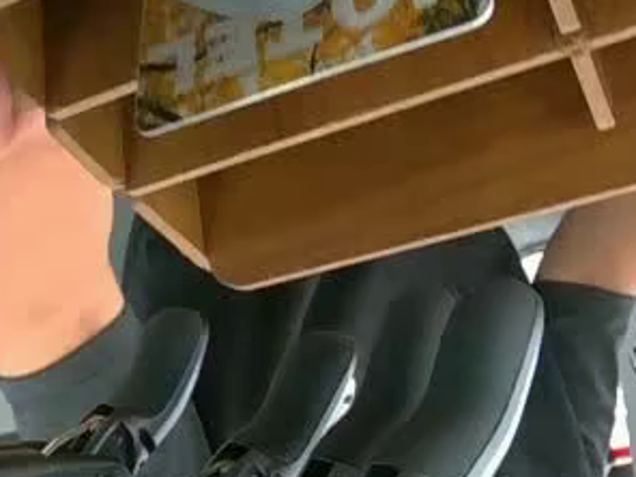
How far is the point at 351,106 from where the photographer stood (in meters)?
0.16

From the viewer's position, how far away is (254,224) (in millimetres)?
196

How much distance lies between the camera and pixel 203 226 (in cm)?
20.1

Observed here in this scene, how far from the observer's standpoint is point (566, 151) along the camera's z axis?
0.17 m

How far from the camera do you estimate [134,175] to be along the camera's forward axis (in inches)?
7.06

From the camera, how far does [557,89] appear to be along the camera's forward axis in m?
0.17

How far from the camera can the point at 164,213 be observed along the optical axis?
18.8 cm

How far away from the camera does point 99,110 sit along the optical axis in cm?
17.6

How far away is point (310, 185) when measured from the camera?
0.19 meters
